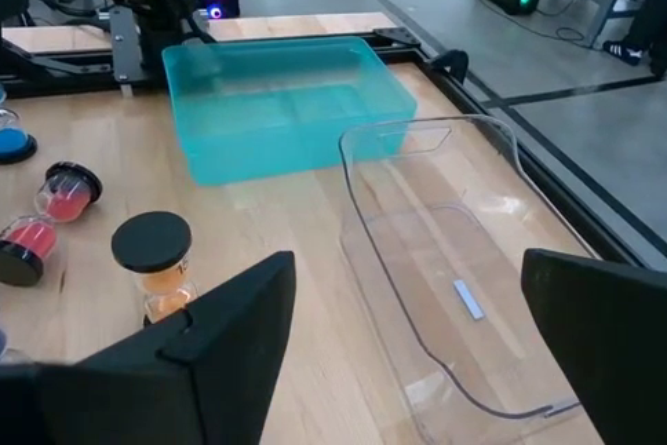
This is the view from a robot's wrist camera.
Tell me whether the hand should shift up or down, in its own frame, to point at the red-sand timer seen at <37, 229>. down
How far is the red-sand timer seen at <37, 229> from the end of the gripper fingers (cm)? 37.2 centimetres
